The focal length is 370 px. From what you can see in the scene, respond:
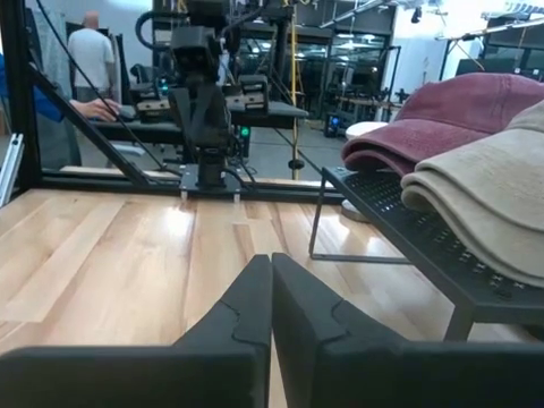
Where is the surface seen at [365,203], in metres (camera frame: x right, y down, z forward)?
(0.091, -0.001, 0.373)

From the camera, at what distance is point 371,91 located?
4768 millimetres

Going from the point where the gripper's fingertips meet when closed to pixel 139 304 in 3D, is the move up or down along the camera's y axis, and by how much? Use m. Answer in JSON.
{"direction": "down", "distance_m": 0.092}

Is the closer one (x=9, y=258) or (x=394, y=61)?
(x=9, y=258)

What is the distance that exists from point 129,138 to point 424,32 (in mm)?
4492

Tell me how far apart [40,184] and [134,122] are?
570 millimetres

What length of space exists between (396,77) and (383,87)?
18.7 centimetres

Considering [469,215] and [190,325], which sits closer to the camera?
[469,215]

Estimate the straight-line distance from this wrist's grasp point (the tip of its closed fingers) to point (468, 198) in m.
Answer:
0.213

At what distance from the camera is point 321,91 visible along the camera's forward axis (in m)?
4.673

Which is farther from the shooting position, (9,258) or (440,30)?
(440,30)

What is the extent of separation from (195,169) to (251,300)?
78.1 cm

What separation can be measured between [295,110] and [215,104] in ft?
2.912

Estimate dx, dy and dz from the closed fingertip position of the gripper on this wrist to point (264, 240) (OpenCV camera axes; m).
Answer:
(-0.013, 0.040, 0.479)

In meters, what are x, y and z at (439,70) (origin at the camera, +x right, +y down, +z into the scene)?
(2.040, -1.638, 4.706)

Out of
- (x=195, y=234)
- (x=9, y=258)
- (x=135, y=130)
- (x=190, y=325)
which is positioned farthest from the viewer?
(x=135, y=130)

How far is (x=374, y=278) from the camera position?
0.519 m

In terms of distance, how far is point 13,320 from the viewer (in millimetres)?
340

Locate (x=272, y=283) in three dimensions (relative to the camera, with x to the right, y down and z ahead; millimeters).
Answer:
(0, 19, 86)

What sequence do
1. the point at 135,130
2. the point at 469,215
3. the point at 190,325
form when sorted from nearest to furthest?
the point at 469,215 → the point at 190,325 → the point at 135,130

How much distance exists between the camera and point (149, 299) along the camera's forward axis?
40.4cm

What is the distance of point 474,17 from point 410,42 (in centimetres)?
73.0

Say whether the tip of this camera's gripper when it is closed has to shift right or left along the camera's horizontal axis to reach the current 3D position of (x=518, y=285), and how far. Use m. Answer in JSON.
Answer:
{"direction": "right", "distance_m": 0.155}

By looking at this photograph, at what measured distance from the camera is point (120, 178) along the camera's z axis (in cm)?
74.7

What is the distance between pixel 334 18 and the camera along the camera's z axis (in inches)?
176.45

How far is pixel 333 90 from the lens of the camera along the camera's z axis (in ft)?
15.421

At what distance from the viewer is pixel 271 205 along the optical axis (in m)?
0.752
